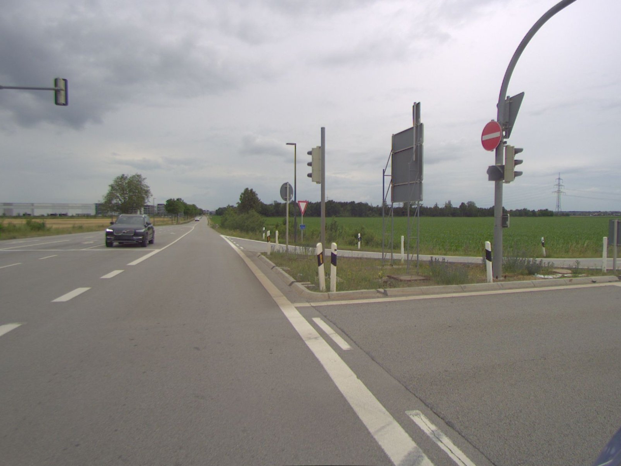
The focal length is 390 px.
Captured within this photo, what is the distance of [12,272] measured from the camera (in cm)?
1037

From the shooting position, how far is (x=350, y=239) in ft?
89.2

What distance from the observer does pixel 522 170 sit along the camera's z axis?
9.78 m

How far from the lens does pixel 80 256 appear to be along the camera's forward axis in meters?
14.9

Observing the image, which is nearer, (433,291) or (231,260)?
(433,291)

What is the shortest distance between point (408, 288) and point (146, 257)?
10785 mm

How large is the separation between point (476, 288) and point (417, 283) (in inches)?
50.1

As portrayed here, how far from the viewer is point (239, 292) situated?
7.92 metres

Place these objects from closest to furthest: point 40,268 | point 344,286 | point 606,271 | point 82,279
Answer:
point 344,286, point 82,279, point 606,271, point 40,268

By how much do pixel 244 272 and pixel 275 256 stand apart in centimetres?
380

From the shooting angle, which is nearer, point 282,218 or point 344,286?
point 344,286

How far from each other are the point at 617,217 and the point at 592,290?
4.21 m

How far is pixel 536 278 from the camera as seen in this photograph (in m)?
9.37

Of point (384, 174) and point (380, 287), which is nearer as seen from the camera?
point (380, 287)

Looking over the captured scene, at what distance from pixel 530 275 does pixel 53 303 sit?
10573 mm

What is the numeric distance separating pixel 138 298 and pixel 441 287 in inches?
238

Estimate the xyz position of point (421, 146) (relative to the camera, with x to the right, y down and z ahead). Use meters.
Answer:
(3.43, -2.56, 11.71)

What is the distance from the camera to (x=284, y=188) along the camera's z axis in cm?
1587

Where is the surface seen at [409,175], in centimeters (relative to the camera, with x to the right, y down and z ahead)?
(302, -169, 1155)

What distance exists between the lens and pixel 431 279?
29.7ft

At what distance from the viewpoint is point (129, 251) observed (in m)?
17.8

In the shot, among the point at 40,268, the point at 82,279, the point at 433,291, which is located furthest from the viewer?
the point at 40,268

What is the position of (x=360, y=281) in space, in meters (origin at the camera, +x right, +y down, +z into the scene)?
(1.26, 1.16, 9.60)
